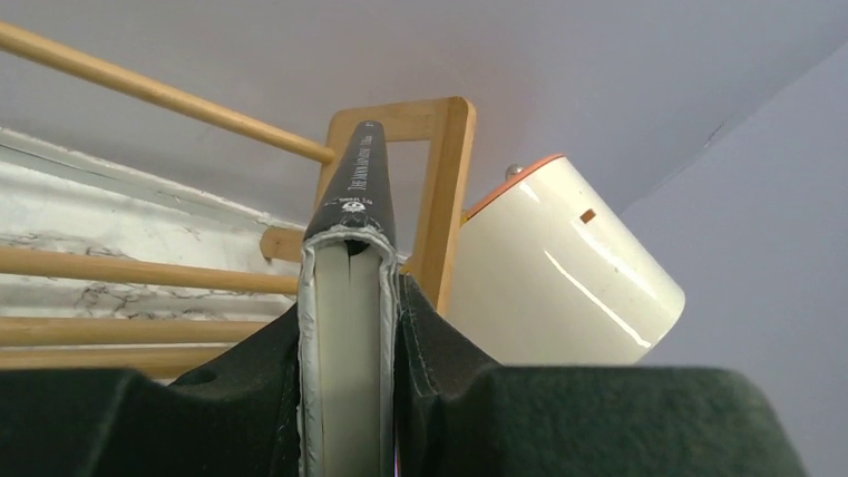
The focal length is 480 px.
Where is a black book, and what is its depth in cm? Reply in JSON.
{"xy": [348, 297], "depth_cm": 8.4}
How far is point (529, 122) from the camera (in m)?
0.561
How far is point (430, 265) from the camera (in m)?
0.340
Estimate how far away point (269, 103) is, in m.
0.428
